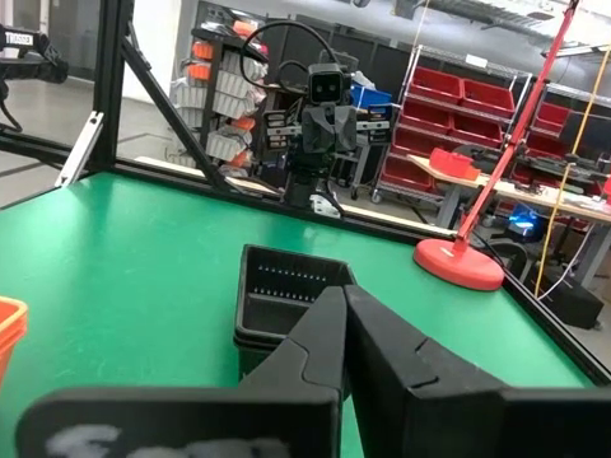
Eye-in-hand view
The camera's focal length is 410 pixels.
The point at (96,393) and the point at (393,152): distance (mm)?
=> 3657 mm.
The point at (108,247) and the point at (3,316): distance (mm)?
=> 248 mm.
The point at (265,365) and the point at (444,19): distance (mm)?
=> 4684 mm.
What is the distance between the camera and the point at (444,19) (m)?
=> 4.043 m.
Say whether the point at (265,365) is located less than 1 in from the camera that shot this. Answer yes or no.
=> No.
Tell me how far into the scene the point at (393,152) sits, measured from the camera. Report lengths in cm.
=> 354.6 cm.
